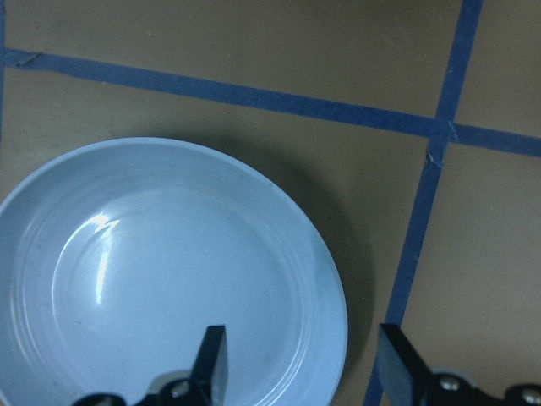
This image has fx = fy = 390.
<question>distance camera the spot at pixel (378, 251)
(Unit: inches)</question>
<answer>8.5</answer>
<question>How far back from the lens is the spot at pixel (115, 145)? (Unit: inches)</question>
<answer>7.4</answer>
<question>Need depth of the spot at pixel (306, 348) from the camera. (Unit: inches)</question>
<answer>8.7</answer>
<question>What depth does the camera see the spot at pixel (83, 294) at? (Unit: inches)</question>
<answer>8.9</answer>
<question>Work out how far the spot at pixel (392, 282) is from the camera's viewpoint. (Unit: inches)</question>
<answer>8.6</answer>
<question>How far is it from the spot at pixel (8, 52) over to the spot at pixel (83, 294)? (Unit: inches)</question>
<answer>5.4</answer>
